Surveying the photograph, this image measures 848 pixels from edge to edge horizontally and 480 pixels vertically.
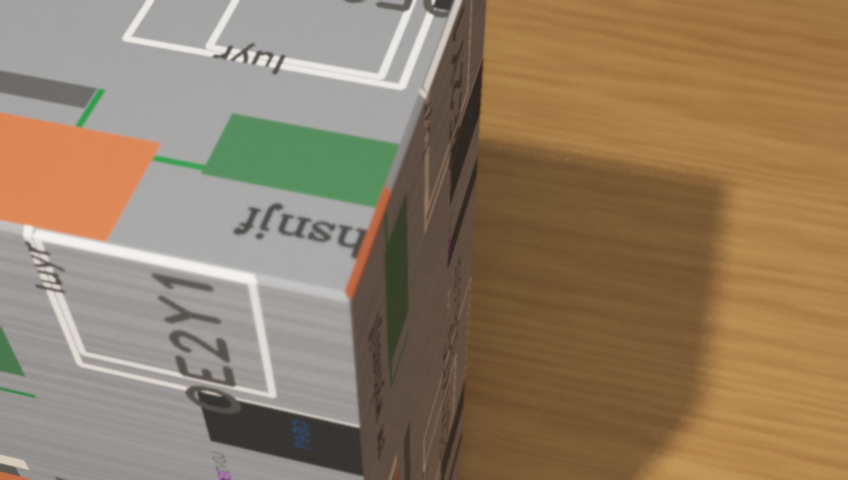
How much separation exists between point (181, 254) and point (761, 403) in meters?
0.241

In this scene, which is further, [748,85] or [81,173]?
[748,85]

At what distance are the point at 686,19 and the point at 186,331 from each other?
0.342 meters

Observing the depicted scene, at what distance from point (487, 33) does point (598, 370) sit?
6.05 inches

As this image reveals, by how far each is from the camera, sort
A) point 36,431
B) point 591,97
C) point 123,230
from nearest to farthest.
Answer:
point 123,230 < point 36,431 < point 591,97

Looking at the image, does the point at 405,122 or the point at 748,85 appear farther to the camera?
the point at 748,85

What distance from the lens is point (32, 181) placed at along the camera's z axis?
12.9cm

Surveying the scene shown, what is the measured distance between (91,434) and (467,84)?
0.245 ft

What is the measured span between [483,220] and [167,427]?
0.741 ft

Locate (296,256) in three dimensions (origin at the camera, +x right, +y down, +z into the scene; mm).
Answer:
(-14, 2, 122)

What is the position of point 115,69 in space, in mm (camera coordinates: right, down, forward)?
(-38, -21, 141)

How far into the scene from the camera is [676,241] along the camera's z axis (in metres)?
0.364

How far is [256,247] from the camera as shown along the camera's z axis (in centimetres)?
12.3

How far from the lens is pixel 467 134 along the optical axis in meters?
0.183

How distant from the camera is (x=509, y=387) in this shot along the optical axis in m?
0.328

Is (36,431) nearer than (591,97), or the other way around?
(36,431)

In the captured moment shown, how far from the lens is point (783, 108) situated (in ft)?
1.323

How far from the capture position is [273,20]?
0.148 metres

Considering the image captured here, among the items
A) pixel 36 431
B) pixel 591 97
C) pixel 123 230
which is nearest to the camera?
pixel 123 230

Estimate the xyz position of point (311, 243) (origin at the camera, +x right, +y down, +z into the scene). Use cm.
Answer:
(-1.2, 0.0, 12.4)

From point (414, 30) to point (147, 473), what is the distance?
0.075m

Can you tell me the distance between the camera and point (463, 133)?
0.178m

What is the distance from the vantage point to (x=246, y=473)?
0.514 feet
